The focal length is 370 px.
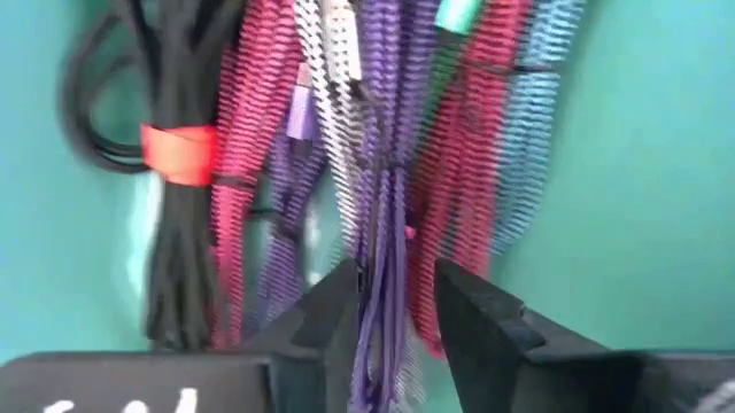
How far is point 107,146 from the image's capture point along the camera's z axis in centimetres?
13.6

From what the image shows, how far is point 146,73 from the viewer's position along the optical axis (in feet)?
0.367

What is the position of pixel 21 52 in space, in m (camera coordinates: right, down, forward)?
(-0.126, -0.058, 0.137)

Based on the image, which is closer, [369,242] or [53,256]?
[369,242]

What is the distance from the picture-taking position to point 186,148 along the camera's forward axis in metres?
0.116

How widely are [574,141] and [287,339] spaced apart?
0.113 meters

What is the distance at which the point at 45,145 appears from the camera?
0.145 meters

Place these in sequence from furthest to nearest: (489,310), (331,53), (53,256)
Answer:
1. (53,256)
2. (331,53)
3. (489,310)

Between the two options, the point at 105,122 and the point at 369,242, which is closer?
the point at 369,242

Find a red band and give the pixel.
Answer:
(178,154)

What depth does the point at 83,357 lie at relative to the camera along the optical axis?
3.5 cm

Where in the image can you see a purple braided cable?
(385, 248)

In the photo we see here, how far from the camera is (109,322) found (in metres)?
0.163

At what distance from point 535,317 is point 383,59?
7.6 centimetres

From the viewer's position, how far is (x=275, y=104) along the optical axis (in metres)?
0.117

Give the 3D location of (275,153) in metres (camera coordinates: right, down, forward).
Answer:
(-0.030, -0.019, 0.125)

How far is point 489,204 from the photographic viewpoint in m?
0.124

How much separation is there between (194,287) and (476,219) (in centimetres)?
10.3

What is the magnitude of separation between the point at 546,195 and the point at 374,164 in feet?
0.205
